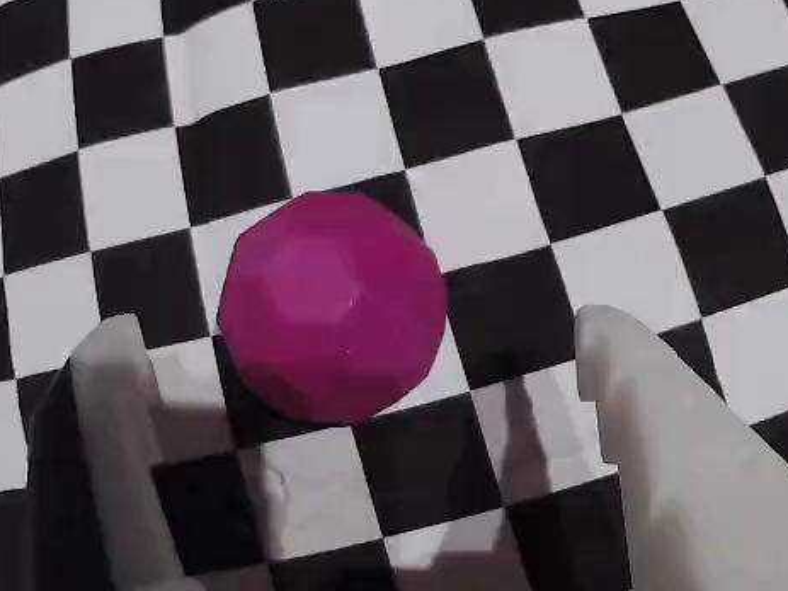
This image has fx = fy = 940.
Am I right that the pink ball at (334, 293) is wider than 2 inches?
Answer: no
